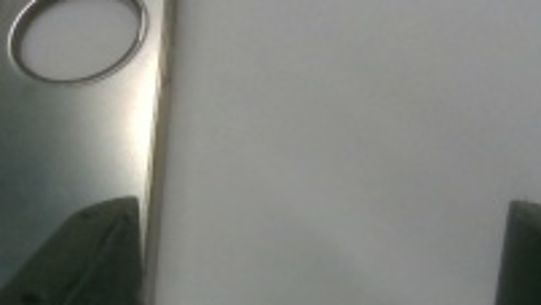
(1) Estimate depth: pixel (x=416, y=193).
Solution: 18.3 cm
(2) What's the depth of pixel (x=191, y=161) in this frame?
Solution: 19.7 cm
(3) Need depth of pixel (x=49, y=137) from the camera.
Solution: 20.7 cm
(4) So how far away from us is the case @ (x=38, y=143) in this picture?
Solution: 20.7 cm
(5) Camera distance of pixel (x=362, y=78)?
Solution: 20.9 cm
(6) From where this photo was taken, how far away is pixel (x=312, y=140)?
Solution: 19.8 cm
